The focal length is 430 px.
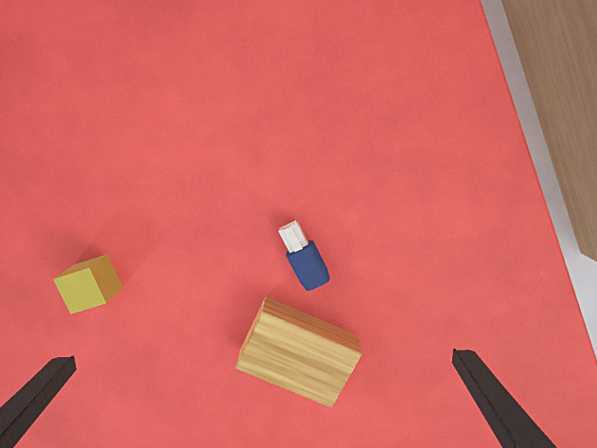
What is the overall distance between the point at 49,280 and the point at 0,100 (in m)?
0.109

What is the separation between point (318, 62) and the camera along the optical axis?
0.765 ft

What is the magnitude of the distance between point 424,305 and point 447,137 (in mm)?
103

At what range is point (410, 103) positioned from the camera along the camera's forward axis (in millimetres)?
238

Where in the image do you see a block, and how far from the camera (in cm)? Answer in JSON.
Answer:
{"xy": [299, 352], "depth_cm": 25.6}

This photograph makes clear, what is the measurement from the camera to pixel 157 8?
0.747 feet

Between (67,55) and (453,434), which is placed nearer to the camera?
(67,55)

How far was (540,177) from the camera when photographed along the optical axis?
0.977 metres

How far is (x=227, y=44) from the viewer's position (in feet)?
0.760

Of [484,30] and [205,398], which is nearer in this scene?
[484,30]

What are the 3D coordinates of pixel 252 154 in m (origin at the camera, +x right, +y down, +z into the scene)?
(-0.026, -0.040, 0.247)

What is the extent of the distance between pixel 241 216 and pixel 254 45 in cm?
9.5

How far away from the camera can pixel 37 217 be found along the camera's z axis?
0.260m

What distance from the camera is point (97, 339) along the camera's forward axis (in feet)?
0.922

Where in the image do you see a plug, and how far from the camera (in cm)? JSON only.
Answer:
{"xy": [304, 257], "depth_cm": 24.9}

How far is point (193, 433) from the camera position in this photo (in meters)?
0.299

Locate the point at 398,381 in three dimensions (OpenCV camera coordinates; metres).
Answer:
(0.066, 0.103, 0.285)

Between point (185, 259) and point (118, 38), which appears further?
point (185, 259)

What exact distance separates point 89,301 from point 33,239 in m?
0.056
